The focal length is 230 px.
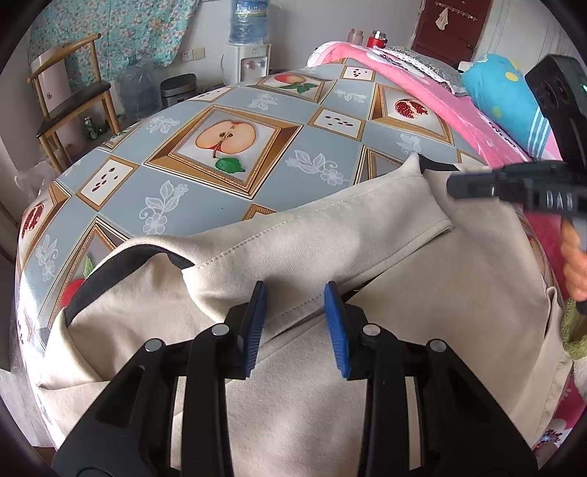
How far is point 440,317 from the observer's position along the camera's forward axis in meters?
0.120

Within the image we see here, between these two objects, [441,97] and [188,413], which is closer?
[188,413]

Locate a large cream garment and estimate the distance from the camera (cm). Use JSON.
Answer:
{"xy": [330, 235], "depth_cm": 13.0}

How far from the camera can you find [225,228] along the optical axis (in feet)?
0.399

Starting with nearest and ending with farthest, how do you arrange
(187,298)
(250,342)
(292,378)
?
1. (250,342)
2. (292,378)
3. (187,298)

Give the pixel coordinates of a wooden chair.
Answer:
[70, 99]

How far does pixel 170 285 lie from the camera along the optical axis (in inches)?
4.64

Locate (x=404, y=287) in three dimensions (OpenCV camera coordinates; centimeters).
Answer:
(7.0, 3.4, 12.8)

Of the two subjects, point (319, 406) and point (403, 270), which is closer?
point (319, 406)

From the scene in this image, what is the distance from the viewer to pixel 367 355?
0.070m

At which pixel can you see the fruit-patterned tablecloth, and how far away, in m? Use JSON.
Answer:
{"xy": [257, 184], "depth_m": 0.190}

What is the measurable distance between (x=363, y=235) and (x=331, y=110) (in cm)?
23.5

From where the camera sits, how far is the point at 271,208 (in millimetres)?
177

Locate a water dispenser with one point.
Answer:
[248,55]

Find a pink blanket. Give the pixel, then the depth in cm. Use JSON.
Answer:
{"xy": [422, 84], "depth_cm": 36.1}

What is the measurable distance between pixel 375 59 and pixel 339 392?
627 millimetres

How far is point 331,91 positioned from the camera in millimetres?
328

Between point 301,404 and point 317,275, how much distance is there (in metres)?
0.071

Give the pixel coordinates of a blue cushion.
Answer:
[503,92]

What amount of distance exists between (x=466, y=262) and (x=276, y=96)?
1.052 ft

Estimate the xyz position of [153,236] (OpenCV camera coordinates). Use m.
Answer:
(-0.075, 0.001, 0.104)

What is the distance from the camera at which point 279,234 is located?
0.406 feet

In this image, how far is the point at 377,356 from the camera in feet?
0.207
